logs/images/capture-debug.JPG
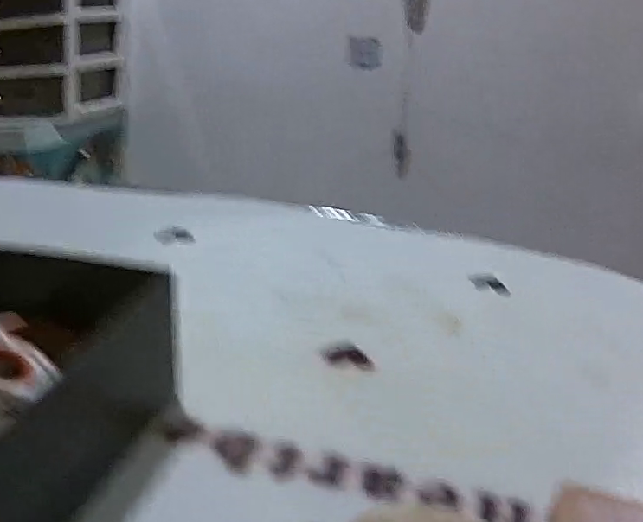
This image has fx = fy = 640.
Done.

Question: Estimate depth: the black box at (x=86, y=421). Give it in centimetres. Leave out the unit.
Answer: 22.6

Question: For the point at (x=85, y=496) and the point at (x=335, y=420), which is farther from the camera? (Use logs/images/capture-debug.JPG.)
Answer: point at (x=335, y=420)

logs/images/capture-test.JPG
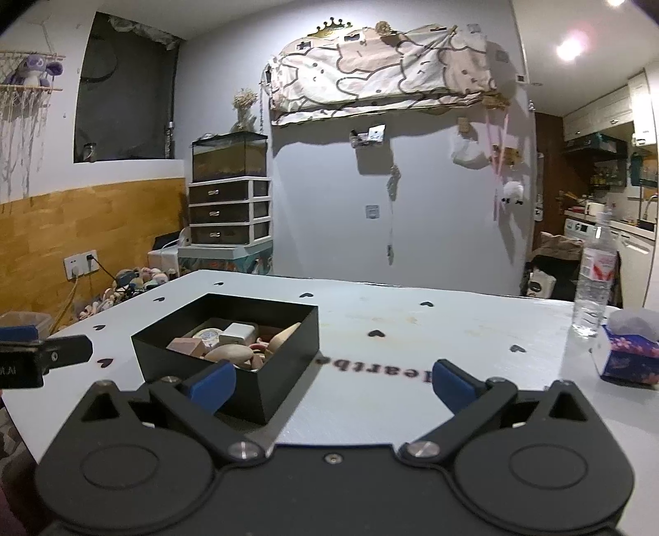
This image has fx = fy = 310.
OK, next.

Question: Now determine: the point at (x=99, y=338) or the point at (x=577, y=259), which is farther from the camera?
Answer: point at (x=577, y=259)

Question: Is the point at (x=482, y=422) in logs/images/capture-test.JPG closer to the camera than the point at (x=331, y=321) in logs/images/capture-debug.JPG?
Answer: Yes.

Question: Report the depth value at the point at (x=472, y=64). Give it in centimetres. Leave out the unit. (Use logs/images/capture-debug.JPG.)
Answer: 104.4

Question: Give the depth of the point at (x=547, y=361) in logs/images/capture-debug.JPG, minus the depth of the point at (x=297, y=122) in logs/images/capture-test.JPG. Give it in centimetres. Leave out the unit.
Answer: -78.9

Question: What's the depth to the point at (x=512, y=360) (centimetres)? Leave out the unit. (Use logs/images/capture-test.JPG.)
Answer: 38.9

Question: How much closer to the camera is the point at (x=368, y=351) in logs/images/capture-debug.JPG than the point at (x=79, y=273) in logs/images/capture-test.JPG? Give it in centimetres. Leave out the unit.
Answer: 53.5

